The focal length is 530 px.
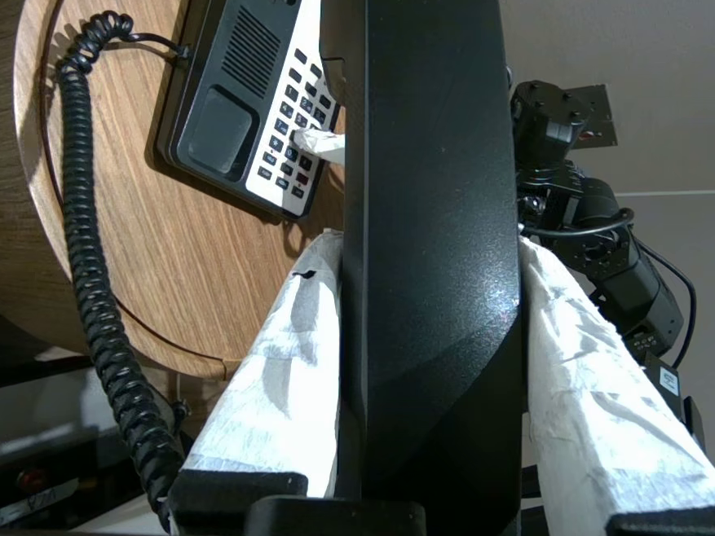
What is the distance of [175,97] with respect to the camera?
38.1 centimetres

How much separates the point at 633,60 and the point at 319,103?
0.475 m

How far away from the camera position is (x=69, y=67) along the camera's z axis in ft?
1.041

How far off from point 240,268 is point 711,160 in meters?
0.791

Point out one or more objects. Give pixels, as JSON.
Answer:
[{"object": "black phone handset", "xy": [429, 181]}]

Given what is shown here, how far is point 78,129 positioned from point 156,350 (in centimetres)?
15.0

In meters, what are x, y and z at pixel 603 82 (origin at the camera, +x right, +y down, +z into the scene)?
(0.347, -0.261, 0.734)

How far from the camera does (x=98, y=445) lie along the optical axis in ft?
2.203

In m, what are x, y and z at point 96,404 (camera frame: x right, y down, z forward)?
(-0.326, 0.171, 0.670)

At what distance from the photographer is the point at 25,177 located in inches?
12.17

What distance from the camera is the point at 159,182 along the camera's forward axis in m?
0.394

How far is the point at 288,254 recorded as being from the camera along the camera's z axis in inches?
20.20

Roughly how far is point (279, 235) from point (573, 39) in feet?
1.581

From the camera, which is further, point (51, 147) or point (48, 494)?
point (48, 494)

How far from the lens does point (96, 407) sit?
26.39 inches

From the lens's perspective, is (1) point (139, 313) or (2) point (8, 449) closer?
(1) point (139, 313)

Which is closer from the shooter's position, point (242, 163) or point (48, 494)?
point (242, 163)

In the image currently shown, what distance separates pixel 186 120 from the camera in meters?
0.374
